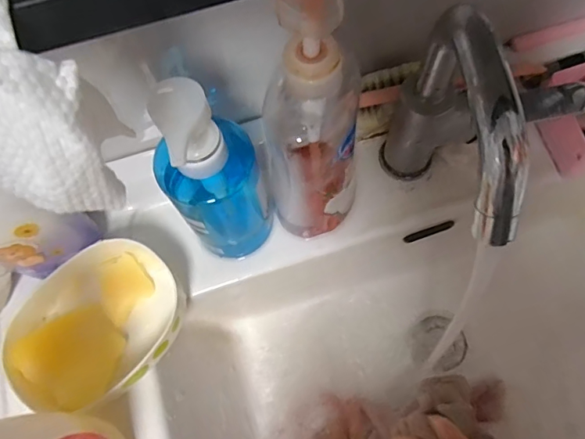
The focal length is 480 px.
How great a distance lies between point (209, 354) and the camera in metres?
0.468

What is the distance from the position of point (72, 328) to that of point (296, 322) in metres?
0.227

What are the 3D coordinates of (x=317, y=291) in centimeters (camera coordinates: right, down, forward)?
(2.9, 8.2, 53.9)

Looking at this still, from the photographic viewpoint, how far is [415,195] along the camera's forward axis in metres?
0.441

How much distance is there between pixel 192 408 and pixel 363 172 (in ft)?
0.852

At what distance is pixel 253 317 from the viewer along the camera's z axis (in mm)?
532

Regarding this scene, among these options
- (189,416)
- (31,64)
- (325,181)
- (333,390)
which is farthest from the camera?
(333,390)

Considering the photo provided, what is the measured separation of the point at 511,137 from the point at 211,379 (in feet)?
1.133

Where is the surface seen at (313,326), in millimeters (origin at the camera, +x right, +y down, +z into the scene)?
(23, 118, 522)

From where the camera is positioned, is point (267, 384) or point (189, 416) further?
point (267, 384)

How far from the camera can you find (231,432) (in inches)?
17.57

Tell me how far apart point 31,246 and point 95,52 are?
0.148m

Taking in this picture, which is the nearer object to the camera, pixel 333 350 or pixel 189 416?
pixel 189 416

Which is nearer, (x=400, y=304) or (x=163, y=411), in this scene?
(x=163, y=411)

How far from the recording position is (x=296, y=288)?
1.755 ft

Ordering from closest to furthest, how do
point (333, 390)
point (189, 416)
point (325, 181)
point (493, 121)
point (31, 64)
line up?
point (31, 64) < point (493, 121) < point (325, 181) < point (189, 416) < point (333, 390)

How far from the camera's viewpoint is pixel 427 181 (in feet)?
1.446

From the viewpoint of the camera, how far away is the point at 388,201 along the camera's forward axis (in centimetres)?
44.4

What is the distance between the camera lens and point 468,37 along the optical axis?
253mm

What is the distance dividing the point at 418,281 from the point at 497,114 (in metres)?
0.327

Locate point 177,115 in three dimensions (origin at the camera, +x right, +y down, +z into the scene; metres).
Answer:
(-0.062, -0.056, 0.259)

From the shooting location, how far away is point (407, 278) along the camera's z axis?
0.539 metres

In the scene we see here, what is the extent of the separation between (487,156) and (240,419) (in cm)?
35.8
